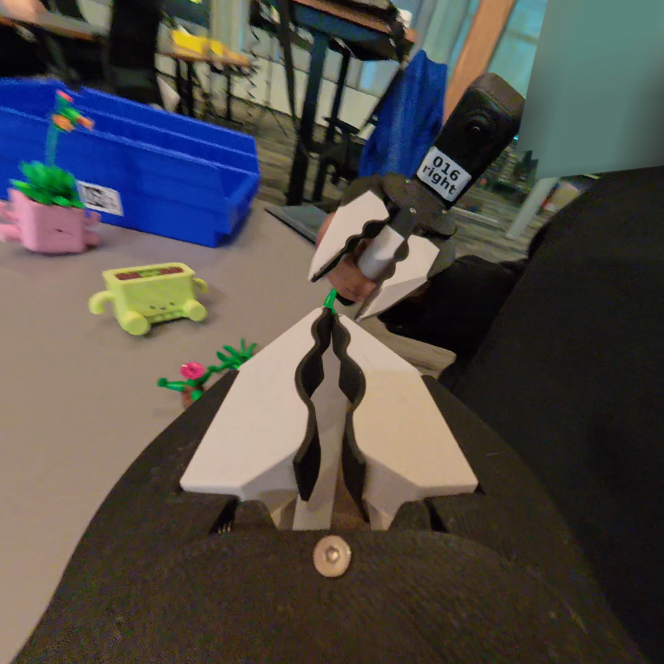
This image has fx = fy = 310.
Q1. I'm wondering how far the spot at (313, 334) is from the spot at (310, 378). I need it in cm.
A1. 2.0 centimetres.

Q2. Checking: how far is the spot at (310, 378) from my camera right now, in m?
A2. 0.100 metres.

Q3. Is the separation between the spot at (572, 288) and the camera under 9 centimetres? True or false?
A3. False.

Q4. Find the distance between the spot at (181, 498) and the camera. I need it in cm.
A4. 6.1 centimetres.

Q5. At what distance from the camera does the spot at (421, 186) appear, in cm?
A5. 27.1 centimetres.

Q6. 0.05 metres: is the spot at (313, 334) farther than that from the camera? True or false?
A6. True.

